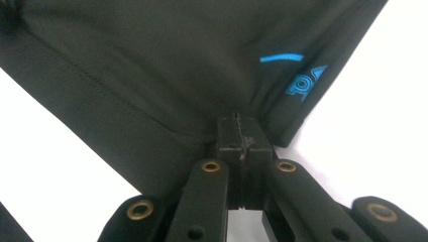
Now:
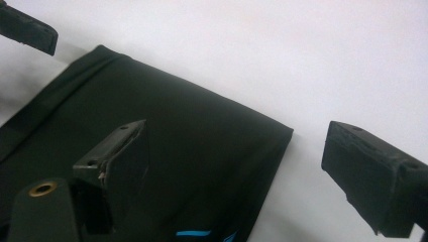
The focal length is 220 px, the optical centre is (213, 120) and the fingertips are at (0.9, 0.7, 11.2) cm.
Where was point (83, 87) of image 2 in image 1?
out of view
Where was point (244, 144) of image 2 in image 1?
out of view
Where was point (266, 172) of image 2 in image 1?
[374, 1]
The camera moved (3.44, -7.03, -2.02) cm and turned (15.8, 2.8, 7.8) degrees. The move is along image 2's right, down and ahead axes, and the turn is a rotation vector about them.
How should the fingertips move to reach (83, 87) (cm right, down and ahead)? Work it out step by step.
Match in image 1: out of view, so can't triangulate
Estimated depth ≈ 17.9 cm
Right of the camera = (x - centre x) × depth / focal length = (83 - 213) × 17.9 / 220 = -10.6 cm
Down from the camera = (y - centre y) × depth / focal length = (87 - 120) × 17.9 / 220 = -2.7 cm
From the fingertips = (right, down, depth) - fingertips = (-10.6, -2.7, 17.9) - (0.9, 0.7, 11.2) = (-11.5, -3.4, 6.7) cm
If I closed now, would that point be between the fingertips? no
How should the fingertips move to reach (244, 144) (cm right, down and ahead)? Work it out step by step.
Match in image 1: out of view, so can't triangulate
Estimated depth ≈ 16.2 cm
Right of the camera = (x - centre x) × depth / focal length = (244 - 213) × 16.2 / 220 = 2.3 cm
Down from the camera = (y - centre y) × depth / focal length = (144 - 120) × 16.2 / 220 = 1.8 cm
From the fingertips = (right, down, depth) - fingertips = (2.3, 1.8, 16.2) - (0.9, 0.7, 11.2) = (1.4, 1.1, 5.0) cm
If I closed now, would that point be between the fingertips? no
